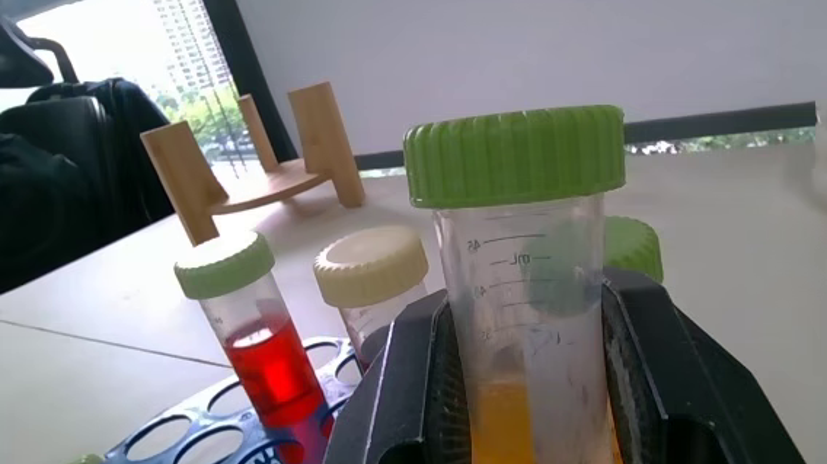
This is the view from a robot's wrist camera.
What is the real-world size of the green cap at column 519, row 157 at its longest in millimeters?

About 30 mm

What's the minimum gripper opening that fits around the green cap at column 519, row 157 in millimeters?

About 12 mm

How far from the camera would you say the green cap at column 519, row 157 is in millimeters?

About 74 mm

